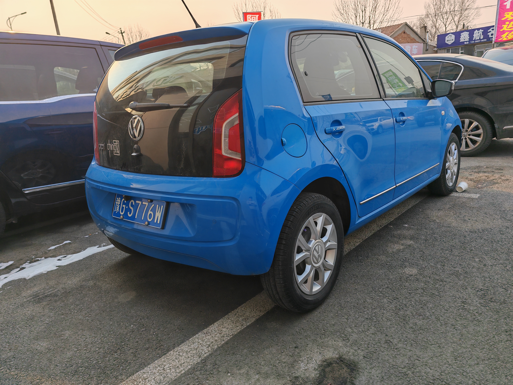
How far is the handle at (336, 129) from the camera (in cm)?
189.4
